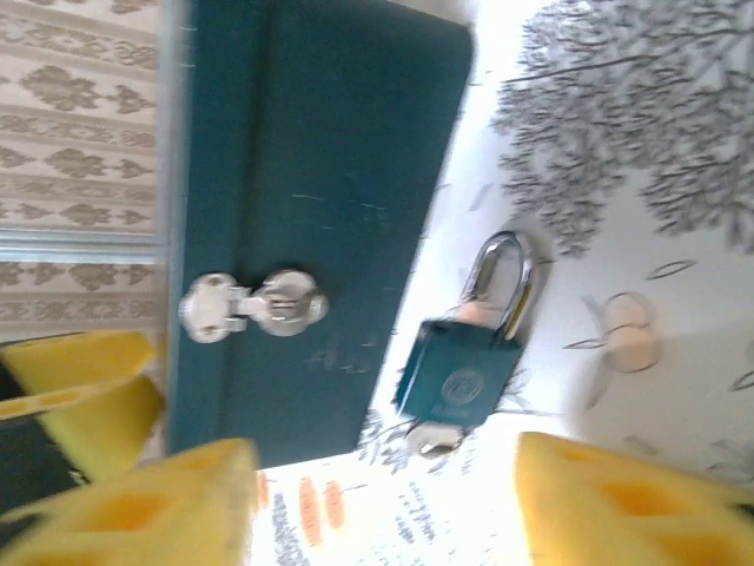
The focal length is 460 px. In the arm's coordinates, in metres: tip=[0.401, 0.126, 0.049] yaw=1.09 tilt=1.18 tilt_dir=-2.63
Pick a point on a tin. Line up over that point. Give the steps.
Tin: at (318, 178)
Spot straight below the gripper: (526, 435)
Gap right in the picture: about -0.029 m
Gap up in the picture: about 0.066 m
Picture right, in the arm's axes = (cos(yaw), sin(yaw)) = (cos(1.09), sin(1.09)) = (0.462, 0.887)
Picture up, in the arm's axes = (-sin(yaw), cos(yaw)) = (-0.887, 0.462)
Move = gap right * picture right + gap up * picture up = -0.029 * (0.462, 0.887) + 0.066 * (-0.887, 0.462) = (-0.072, 0.005) m
Goal = tip + move = (0.401, 0.126) + (-0.072, 0.005) = (0.329, 0.131) m
Distance to move = sqrt((-0.072)^2 + 0.005^2) = 0.072 m
Lined up already (within 0.02 m)? 0.072 >= 0.02, so no
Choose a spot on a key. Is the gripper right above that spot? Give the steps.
Key: at (435, 441)
Spot straight below the gripper: (526, 435)
Gap right in the picture: about -0.039 m
Gap up in the picture: about -0.009 m
Picture right, in the arm's axes = (cos(yaw), sin(yaw)) = (cos(1.09), sin(1.09)) = (0.462, 0.887)
Picture up, in the arm's axes = (-sin(yaw), cos(yaw)) = (-0.887, 0.462)
Move = gap right * picture right + gap up * picture up = -0.039 * (0.462, 0.887) + (-0.009) * (-0.887, 0.462) = (-0.010, -0.039) m
Goal = tip + move = (0.401, 0.126) + (-0.010, -0.039) = (0.391, 0.087) m
Distance to move = sqrt((-0.010)^2 + (-0.039)^2) = 0.040 m
Lined up (within 0.02 m)? 0.040 >= 0.02, so no
